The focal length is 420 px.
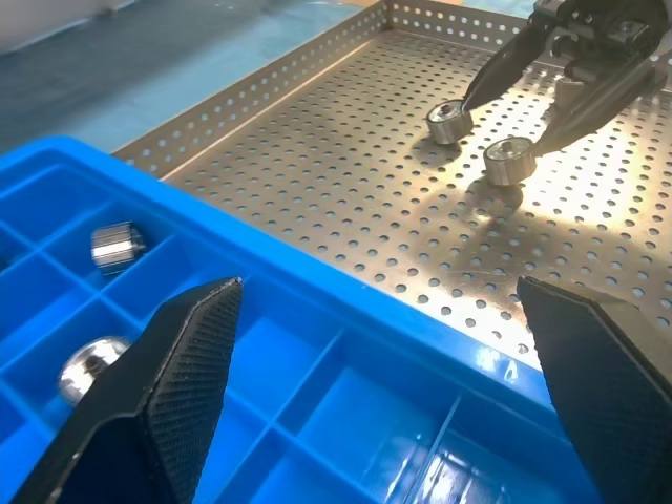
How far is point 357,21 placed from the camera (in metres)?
0.486

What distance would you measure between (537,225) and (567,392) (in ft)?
0.732

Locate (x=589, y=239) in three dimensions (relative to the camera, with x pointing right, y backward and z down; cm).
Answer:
(16.8, -26.8, -1.1)

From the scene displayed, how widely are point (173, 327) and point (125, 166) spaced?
0.223 meters

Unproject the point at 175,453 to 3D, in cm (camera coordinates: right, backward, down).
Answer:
(-2.5, -6.5, 3.2)

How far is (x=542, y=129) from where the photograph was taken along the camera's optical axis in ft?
1.189

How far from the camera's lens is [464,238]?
0.278m

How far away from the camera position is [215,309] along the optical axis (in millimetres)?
86

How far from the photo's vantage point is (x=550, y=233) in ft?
0.898

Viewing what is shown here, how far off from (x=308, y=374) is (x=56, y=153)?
0.767 feet

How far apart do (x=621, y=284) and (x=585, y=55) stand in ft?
0.474

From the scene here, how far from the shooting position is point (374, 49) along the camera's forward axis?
1.603ft

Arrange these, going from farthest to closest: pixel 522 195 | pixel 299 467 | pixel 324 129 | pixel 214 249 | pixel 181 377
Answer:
pixel 324 129 > pixel 522 195 > pixel 214 249 > pixel 299 467 > pixel 181 377

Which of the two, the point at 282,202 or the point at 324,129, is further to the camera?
the point at 324,129

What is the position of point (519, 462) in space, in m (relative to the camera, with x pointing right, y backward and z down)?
(0.077, -0.170, 0.086)

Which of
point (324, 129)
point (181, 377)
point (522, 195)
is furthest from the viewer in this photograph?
point (324, 129)

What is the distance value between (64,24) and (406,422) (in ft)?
2.152

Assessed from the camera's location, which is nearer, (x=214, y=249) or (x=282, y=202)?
(x=214, y=249)

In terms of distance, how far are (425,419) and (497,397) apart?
4.9 cm

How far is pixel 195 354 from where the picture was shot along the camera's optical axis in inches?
2.92

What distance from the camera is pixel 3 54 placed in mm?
496

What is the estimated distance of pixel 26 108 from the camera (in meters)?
0.418
